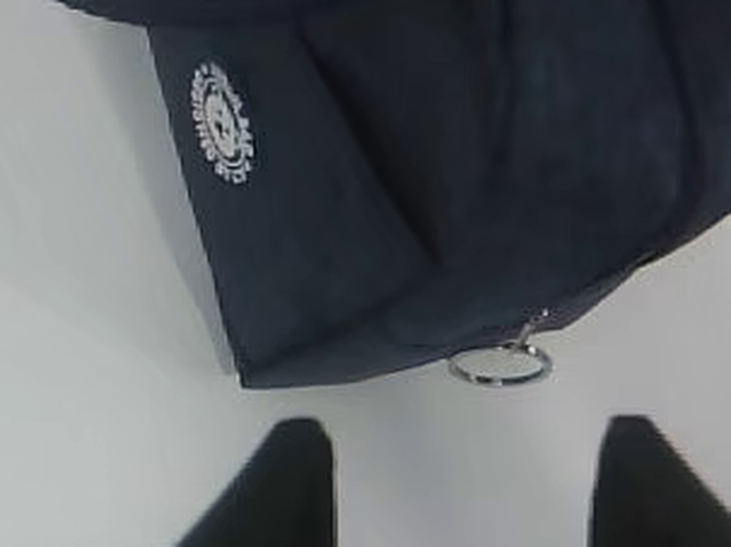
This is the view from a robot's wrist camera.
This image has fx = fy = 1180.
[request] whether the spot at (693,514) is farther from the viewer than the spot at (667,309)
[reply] nope
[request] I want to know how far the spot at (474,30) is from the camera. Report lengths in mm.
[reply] roughly 234 millimetres
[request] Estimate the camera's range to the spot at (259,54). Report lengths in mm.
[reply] roughly 308 millimetres
